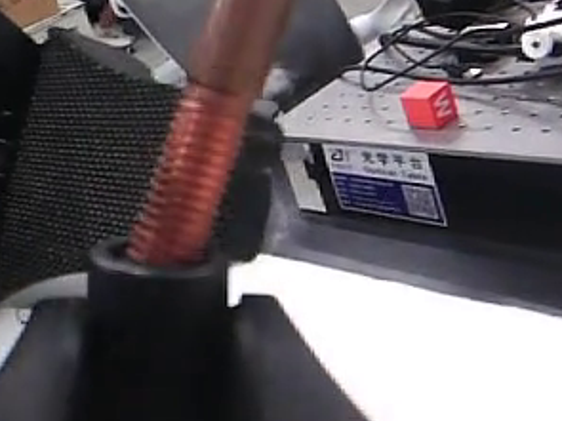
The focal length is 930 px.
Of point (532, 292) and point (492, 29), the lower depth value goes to point (532, 292).
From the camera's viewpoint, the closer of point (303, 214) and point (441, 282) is point (441, 282).
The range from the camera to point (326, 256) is 33.1 inches.
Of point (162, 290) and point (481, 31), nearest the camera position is point (162, 290).
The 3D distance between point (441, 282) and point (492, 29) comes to 12.0 inches.
